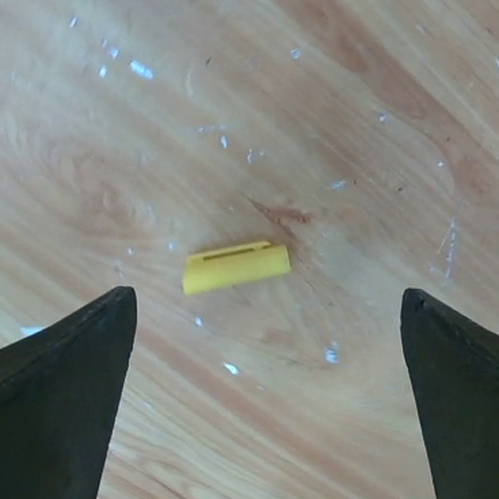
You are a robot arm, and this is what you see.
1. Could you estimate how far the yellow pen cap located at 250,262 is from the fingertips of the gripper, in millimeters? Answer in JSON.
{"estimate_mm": 53}
